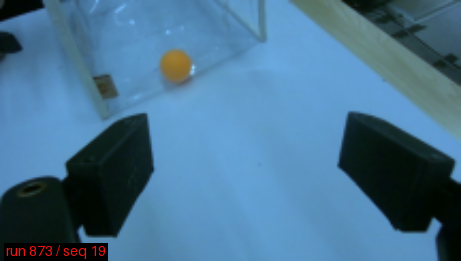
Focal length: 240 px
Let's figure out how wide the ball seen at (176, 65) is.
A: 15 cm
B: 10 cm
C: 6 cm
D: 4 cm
D
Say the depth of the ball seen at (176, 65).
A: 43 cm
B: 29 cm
B
